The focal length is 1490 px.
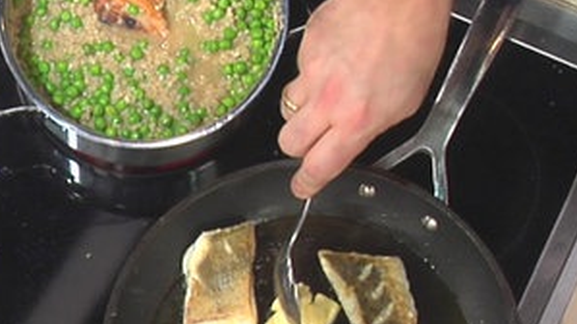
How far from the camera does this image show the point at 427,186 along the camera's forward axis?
1659mm

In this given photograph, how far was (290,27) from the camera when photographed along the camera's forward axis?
1.71 m

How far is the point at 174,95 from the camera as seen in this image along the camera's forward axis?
63.3 inches

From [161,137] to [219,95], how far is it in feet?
0.29

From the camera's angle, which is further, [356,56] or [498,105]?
[498,105]

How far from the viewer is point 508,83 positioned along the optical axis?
5.60ft

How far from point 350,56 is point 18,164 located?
43cm

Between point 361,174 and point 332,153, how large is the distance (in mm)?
143

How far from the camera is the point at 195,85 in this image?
1.62 meters

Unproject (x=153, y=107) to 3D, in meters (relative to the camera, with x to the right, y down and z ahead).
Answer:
(-0.14, -0.06, 1.60)

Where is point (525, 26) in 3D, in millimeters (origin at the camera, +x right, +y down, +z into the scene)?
(271, -155, 1726)

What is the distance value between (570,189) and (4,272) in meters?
0.63

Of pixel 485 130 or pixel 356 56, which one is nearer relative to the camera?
pixel 356 56

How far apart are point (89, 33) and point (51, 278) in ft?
0.89

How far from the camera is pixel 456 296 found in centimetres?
161

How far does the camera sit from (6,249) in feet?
5.28

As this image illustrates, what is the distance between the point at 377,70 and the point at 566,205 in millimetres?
342

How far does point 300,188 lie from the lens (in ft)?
4.95

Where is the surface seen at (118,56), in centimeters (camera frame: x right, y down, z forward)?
(-18, -11, 161)

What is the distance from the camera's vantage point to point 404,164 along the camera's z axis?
1660 millimetres
